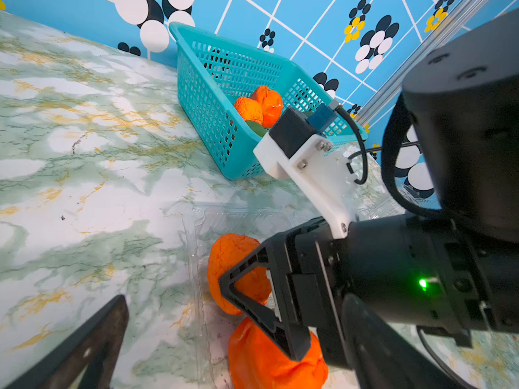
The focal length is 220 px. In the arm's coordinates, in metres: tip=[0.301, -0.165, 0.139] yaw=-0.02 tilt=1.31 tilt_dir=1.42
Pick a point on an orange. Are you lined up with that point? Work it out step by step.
Orange: at (234, 246)
Where the gripper would land if lowered vertically: (159, 361)
Error right in the image ≈ 0.038 m
Error up in the image ≈ 0.077 m
Image right, in the arm's axes = (cos(yaw), sin(yaw)) = (cos(-0.02), sin(-0.02)) = (1.000, -0.020)
Image up, in the arm's axes = (-sin(yaw), cos(yaw)) = (0.020, 1.000)
Move = error right * image right + error up * image up = 0.038 * (1.000, -0.020) + 0.077 * (0.020, 1.000) = (0.040, 0.076) m
New position = tip + move = (0.301, -0.165) + (0.040, 0.076) = (0.341, -0.089) m
Distance to move = sqrt(0.040^2 + 0.076^2) = 0.086 m
Lined up (within 0.02 m)? 0.086 >= 0.02, so no
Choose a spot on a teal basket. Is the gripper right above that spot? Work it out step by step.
Teal basket: at (223, 68)
Where the gripper would land if lowered vertically: (159, 361)
Error right in the image ≈ 0.005 m
Error up in the image ≈ 0.437 m
Image right, in the arm's axes = (cos(yaw), sin(yaw)) = (cos(-0.02), sin(-0.02)) = (1.000, -0.020)
Image up, in the arm's axes = (-sin(yaw), cos(yaw)) = (0.020, 1.000)
Move = error right * image right + error up * image up = 0.005 * (1.000, -0.020) + 0.437 * (0.020, 1.000) = (0.014, 0.437) m
New position = tip + move = (0.301, -0.165) + (0.014, 0.437) = (0.315, 0.272) m
Distance to move = sqrt(0.014^2 + 0.437^2) = 0.437 m
Lined up (within 0.02 m)? 0.437 >= 0.02, so no
